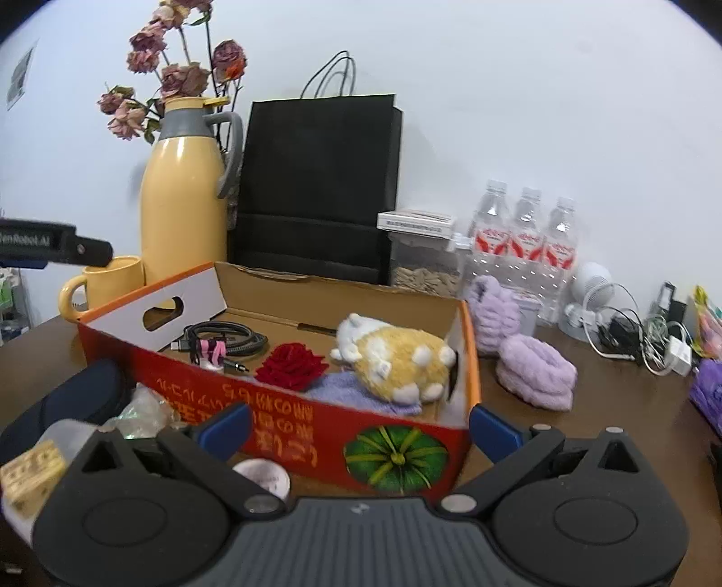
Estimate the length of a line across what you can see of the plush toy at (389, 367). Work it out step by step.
Real size ≈ 5.4 cm
Edge pixels: (382, 399), (400, 328)
Size in pixels = √((400 − 382)² + (399 − 328)²) = 73 px
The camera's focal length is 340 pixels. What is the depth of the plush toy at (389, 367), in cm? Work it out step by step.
Depth = focal length × real size ÷ size in pixels = 340 × 5.4 ÷ 73 = 25.2 cm
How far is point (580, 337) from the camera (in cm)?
49.1
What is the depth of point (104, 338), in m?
0.208
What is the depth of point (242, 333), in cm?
35.7
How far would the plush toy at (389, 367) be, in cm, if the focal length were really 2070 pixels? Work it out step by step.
Depth = focal length × real size ÷ size in pixels = 2070 × 5.4 ÷ 73 = 153.1 cm
